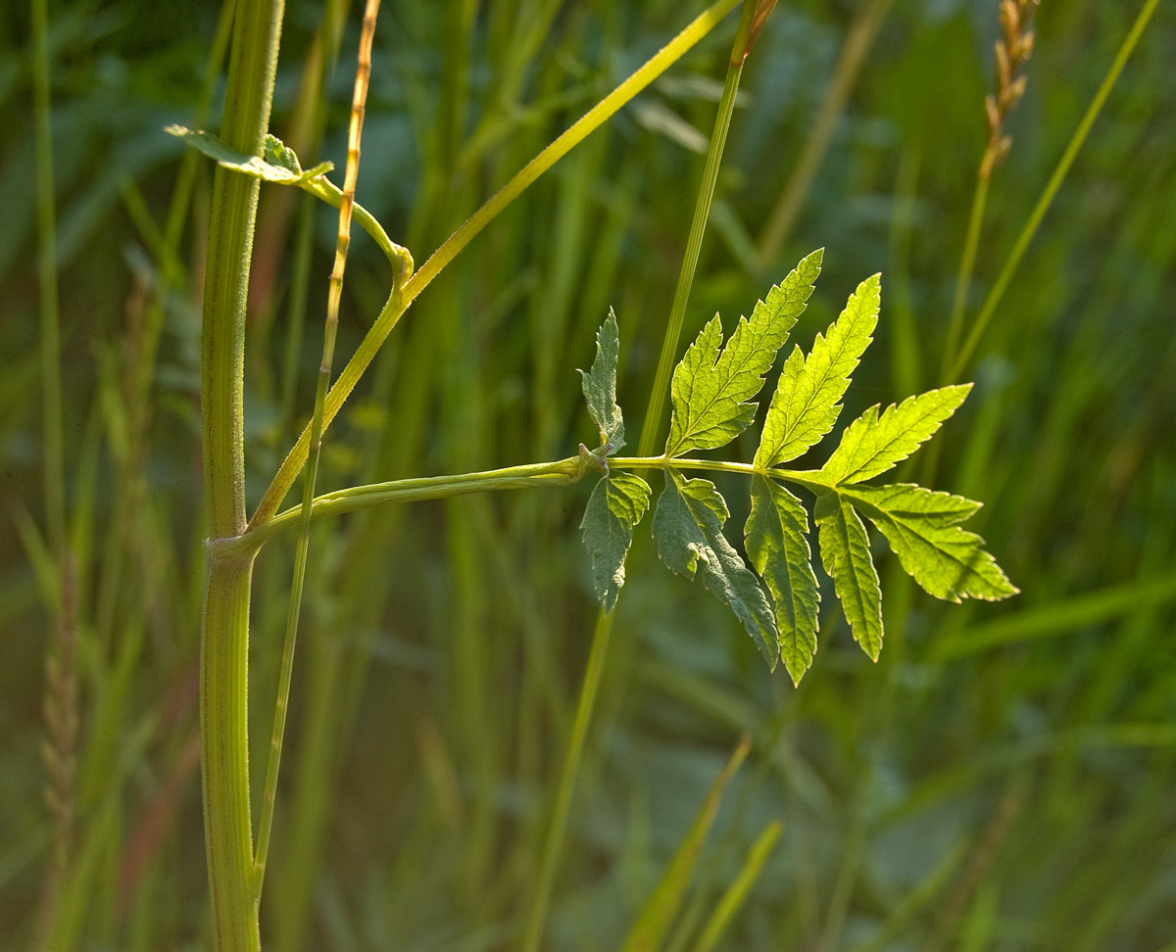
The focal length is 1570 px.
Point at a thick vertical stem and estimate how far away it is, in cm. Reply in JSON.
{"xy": [228, 757], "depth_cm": 35.9}
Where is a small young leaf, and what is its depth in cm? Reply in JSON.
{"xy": [786, 570], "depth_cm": 34.9}
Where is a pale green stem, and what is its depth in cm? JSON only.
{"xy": [407, 493], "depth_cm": 33.5}
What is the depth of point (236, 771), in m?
0.361
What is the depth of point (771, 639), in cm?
33.9
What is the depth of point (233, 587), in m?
0.353
